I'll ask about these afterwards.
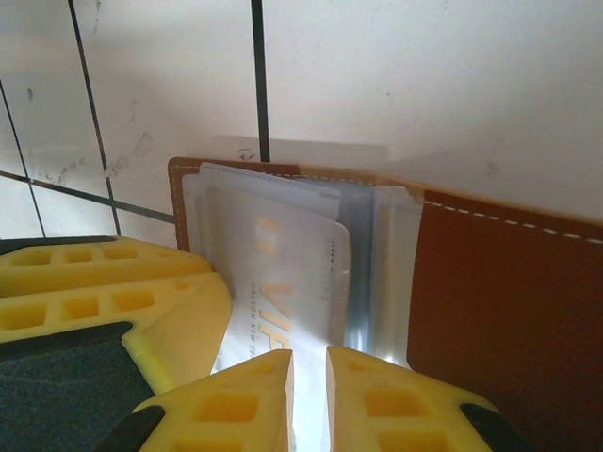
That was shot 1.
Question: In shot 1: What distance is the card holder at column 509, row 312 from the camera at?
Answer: approximately 6.9 centimetres

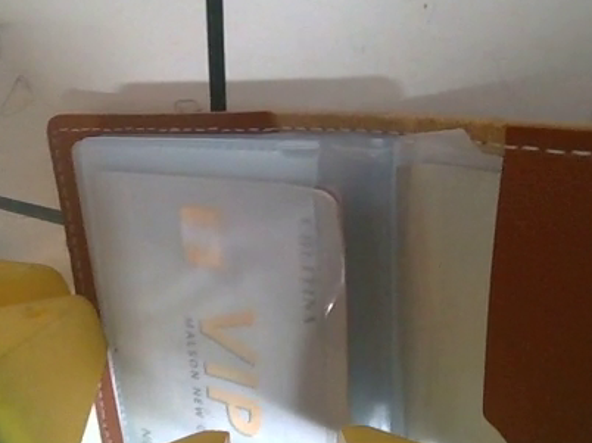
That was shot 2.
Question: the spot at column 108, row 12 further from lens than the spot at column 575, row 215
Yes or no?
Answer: yes

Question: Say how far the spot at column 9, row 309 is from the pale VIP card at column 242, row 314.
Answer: approximately 4.9 centimetres

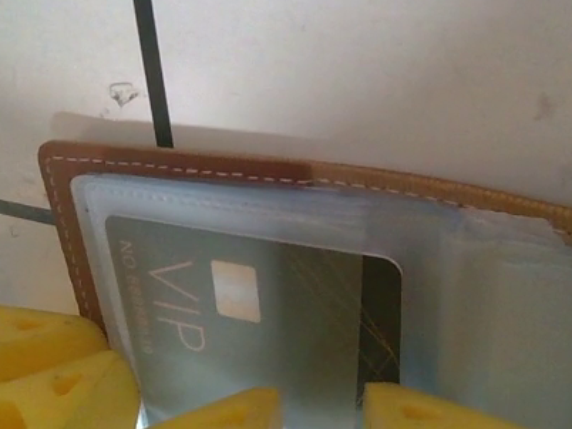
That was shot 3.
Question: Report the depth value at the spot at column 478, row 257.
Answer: approximately 7.6 centimetres

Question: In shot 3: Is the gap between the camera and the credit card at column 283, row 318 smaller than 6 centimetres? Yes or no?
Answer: no

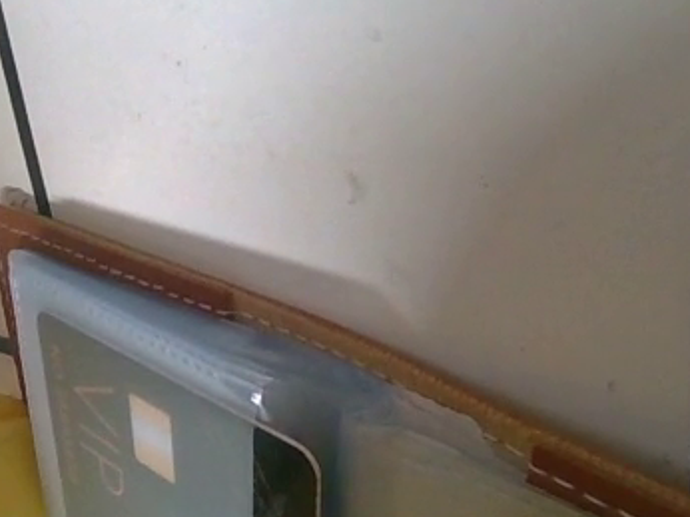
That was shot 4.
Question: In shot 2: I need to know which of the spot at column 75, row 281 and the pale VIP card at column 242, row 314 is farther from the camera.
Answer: the spot at column 75, row 281

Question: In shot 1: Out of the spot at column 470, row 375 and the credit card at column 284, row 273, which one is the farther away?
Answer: the credit card at column 284, row 273

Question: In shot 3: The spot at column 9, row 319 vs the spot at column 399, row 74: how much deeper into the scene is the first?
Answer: approximately 4.3 centimetres

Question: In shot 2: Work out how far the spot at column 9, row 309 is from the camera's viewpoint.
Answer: approximately 11.3 centimetres

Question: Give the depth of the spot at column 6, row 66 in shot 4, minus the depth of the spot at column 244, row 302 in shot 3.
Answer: 2.5 centimetres

